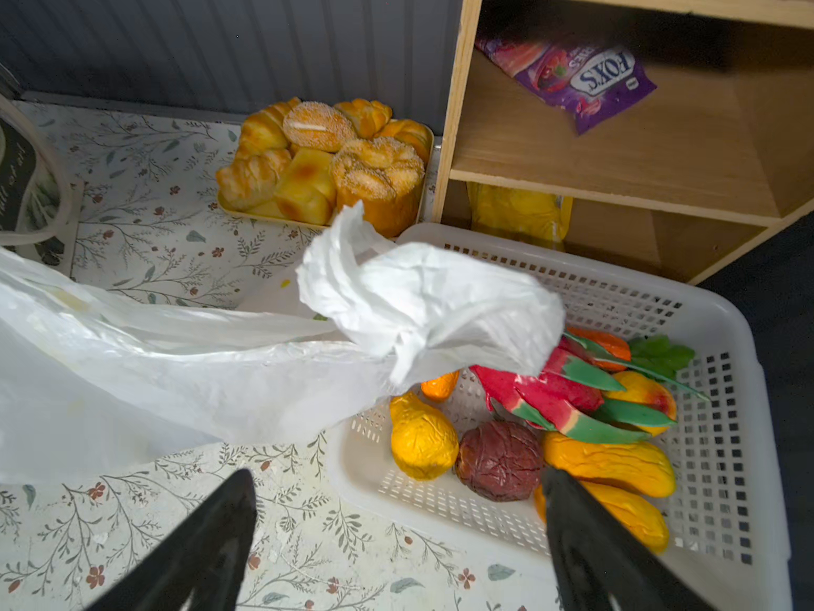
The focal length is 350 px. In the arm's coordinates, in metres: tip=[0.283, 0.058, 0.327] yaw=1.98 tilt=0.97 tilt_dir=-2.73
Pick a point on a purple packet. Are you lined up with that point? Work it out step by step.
Purple packet: pixel (590, 80)
Spot straight below the gripper: (400, 495)
Offset right in the picture ≈ 0.187 m
Offset up in the picture ≈ 0.328 m
Picture right, in the arm's axes = (cos(yaw), sin(yaw)) = (cos(1.98), sin(1.98)) = (-0.398, 0.917)
Picture up, in the arm's axes = (-sin(yaw), cos(yaw)) = (-0.917, -0.398)
Move = offset right × picture right + offset up × picture up = 0.187 × (-0.398, 0.917) + 0.328 × (-0.917, -0.398) = (-0.375, 0.041) m
Goal = tip + move = (0.283, 0.058) + (-0.375, 0.041) = (-0.092, 0.099) m
Distance to move = √((-0.375)² + 0.041²) = 0.377 m
Lined up (within 0.02 m)? 0.377 ≥ 0.02, so no
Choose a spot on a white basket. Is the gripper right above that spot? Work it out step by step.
White basket: pixel (730, 550)
Spot straight below the gripper: (400, 495)
Offset right in the picture ≈ 0.260 m
Offset up in the picture ≈ -0.039 m
Picture right, in the arm's axes = (cos(yaw), sin(yaw)) = (cos(1.98), sin(1.98)) = (-0.398, 0.917)
Picture up, in the arm's axes = (-sin(yaw), cos(yaw)) = (-0.917, -0.398)
Move = offset right × picture right + offset up × picture up = 0.260 × (-0.398, 0.917) + (-0.039) × (-0.917, -0.398) = (-0.068, 0.254) m
Goal = tip + move = (0.283, 0.058) + (-0.068, 0.254) = (0.215, 0.312) m
Distance to move = √((-0.068)² + 0.254²) = 0.263 m
Lined up (within 0.02 m)? 0.263 ≥ 0.02, so no
